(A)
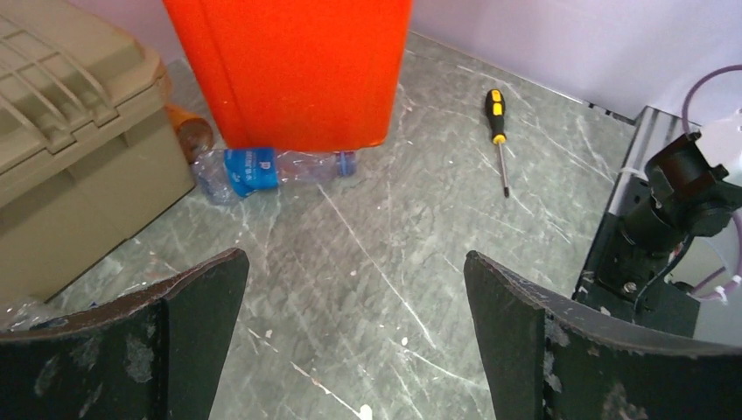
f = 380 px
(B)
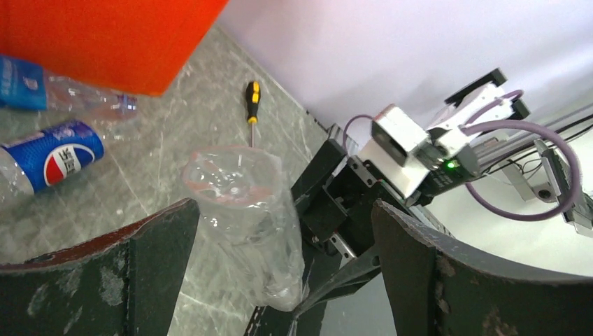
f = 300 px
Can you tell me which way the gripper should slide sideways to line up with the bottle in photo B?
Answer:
left
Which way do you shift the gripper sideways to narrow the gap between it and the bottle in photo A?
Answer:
left
